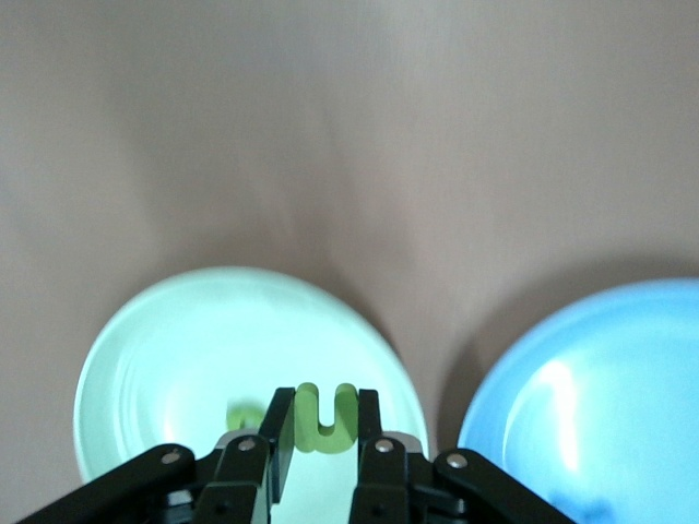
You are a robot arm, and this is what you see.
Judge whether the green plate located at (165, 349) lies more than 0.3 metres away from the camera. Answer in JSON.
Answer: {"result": false}
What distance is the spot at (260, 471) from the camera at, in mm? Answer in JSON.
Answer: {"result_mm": 104}
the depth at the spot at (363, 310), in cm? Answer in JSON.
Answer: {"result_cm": 23.1}
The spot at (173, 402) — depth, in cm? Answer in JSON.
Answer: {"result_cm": 24.8}
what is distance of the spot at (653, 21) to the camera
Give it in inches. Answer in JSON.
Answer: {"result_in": 7.6}
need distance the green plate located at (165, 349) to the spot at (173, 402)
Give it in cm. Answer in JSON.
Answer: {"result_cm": 3.6}
